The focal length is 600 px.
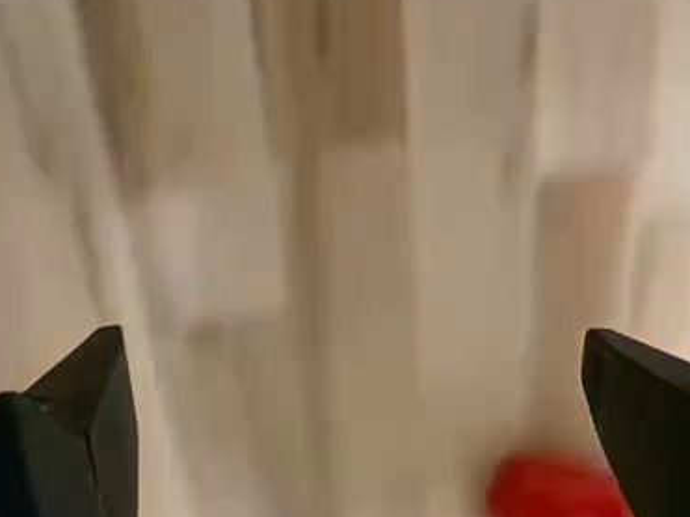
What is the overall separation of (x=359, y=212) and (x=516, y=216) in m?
0.056

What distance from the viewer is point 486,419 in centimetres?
23.6

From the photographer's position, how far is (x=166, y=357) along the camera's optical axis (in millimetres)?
196

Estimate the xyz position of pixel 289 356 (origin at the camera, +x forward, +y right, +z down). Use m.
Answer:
(0.206, -0.018, 0.033)

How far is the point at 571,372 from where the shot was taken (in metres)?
0.238

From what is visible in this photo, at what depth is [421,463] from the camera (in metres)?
0.237

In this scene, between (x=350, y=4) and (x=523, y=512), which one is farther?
(x=523, y=512)

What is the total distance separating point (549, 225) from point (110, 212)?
14.4 cm

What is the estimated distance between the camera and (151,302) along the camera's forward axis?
18.8 cm

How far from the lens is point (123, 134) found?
16.9 cm

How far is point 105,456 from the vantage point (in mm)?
74

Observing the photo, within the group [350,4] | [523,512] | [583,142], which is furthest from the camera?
[523,512]

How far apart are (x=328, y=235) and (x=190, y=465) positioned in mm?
95

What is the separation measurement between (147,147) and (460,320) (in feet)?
0.392

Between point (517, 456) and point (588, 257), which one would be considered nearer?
point (588, 257)

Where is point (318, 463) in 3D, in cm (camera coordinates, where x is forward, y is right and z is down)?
(22.5, -0.9, 7.6)

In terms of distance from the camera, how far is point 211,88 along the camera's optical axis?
169 millimetres

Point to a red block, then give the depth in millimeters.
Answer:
[562, 510], 227 millimeters
